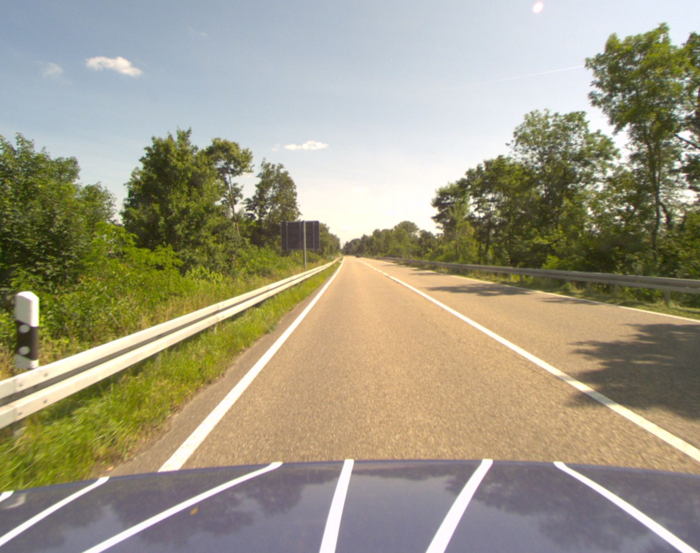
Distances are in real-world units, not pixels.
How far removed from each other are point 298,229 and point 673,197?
26272 mm

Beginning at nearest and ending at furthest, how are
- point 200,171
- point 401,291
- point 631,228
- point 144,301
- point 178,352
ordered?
point 178,352
point 144,301
point 401,291
point 631,228
point 200,171

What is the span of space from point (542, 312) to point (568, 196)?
916 inches

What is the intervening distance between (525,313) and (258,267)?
17.0 meters

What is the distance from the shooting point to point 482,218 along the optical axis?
145ft

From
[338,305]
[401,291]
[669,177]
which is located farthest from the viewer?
[669,177]

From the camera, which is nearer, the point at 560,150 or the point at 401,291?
the point at 401,291

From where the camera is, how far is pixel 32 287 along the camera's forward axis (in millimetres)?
11030

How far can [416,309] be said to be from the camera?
12.0 meters

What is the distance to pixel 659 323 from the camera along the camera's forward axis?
8.92m

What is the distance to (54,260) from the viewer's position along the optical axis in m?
10.9

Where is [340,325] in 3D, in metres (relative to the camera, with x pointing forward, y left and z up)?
(9.62, 0.22, -1.13)

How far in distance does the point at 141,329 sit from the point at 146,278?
449cm

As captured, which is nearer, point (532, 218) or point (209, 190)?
point (209, 190)

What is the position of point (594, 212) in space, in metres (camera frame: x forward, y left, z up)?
(30.71, -18.53, 4.84)

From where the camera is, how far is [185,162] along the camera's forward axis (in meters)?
22.6

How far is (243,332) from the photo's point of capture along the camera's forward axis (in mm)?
7620

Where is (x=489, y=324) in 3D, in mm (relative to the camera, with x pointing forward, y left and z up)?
(9346, -3176, -1072)

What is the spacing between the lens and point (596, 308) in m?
11.3

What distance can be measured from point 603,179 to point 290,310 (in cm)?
2650

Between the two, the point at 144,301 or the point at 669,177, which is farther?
the point at 669,177

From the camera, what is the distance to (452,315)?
10.7 meters

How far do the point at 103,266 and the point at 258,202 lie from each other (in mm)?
33988
